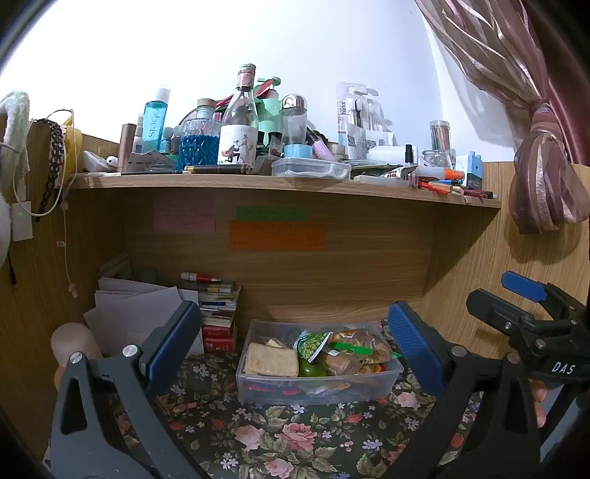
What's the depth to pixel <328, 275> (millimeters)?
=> 518
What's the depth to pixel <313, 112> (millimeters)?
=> 452
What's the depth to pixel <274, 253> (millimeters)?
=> 487
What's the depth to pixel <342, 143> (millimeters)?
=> 399
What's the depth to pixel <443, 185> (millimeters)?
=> 288
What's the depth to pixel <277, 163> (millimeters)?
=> 240
